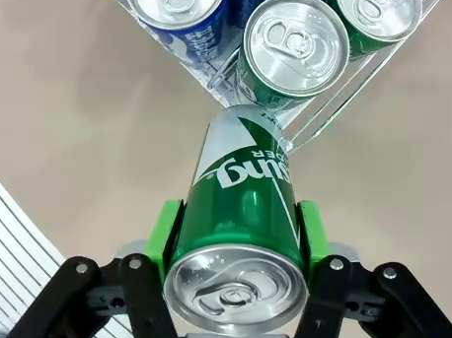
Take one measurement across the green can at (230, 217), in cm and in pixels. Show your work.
Real span ≈ 4.3 cm
Opposite edges: (186, 206), (299, 236)
Span in pixels = √((299 − 186)² + (236 − 206)²) = 117 px
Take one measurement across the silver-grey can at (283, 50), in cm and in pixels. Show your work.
Real span ≈ 5.1 cm
Opposite edges: (243, 41), (346, 65)
Span in pixels = √((346 − 243)² + (65 − 41)²) = 106 px
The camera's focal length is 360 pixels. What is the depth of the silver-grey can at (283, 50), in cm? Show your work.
Distance from the camera = focal length × real span ÷ span in pixels = 360 × 5.1 ÷ 106 = 17.3 cm
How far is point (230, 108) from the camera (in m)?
0.196
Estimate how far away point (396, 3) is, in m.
0.166
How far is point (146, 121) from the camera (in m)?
0.311
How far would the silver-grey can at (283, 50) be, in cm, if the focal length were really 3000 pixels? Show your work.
Distance from the camera = focal length × real span ÷ span in pixels = 3000 × 5.1 ÷ 106 = 144.3 cm
